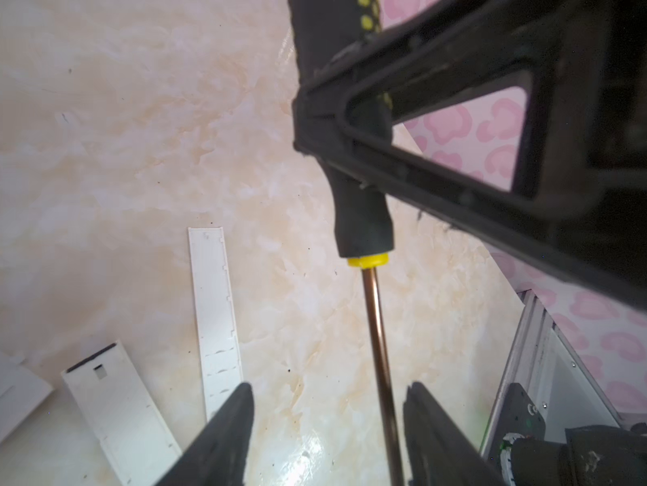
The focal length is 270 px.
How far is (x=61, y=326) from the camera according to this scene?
18.1cm

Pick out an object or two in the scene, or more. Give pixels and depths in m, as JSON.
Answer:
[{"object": "slim white remote", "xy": [119, 416], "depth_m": 0.162}, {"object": "white cover strip", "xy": [216, 311], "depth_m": 0.228}]

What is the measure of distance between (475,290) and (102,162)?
1.607 ft

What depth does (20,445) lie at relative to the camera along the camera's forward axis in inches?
6.11

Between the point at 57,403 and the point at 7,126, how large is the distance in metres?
0.191

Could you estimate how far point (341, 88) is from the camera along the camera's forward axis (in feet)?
0.223

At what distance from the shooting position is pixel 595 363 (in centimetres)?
50.4

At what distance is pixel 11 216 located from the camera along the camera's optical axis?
189 millimetres

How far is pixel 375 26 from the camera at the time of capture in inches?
2.79

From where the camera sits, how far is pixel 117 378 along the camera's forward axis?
6.60 inches

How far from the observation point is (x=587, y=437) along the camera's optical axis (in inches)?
10.20

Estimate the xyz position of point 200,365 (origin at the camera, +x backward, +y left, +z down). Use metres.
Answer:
(-0.210, 0.094, 0.088)

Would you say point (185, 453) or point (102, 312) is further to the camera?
point (102, 312)

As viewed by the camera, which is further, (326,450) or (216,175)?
(216,175)

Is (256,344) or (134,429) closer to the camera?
(134,429)

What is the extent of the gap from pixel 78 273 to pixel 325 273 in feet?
0.668

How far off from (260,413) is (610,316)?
23.77 inches

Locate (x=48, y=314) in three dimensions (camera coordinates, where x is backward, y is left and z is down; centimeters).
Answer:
(-18.0, 17.9, 4.4)
